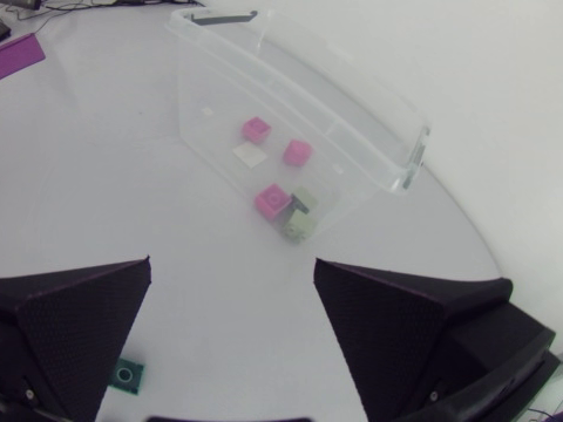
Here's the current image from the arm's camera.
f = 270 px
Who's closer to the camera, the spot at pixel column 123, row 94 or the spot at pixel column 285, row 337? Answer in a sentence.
Of the spot at pixel column 123, row 94 and the spot at pixel column 285, row 337, the one in front from the camera's view is the spot at pixel column 285, row 337.
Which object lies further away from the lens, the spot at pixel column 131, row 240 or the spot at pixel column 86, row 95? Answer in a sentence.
In terms of distance to the camera, between the spot at pixel column 131, row 240 and the spot at pixel column 86, row 95 the larger belongs to the spot at pixel column 86, row 95.
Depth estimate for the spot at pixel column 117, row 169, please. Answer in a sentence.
Along the camera's viewing axis, the spot at pixel column 117, row 169 is 11.1 inches out.
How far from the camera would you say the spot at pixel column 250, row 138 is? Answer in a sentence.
From where the picture was taken, the spot at pixel column 250, row 138 is about 10.0 inches away.
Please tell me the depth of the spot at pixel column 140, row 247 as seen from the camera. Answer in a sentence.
The spot at pixel column 140, row 247 has a depth from the camera of 9.8 inches.
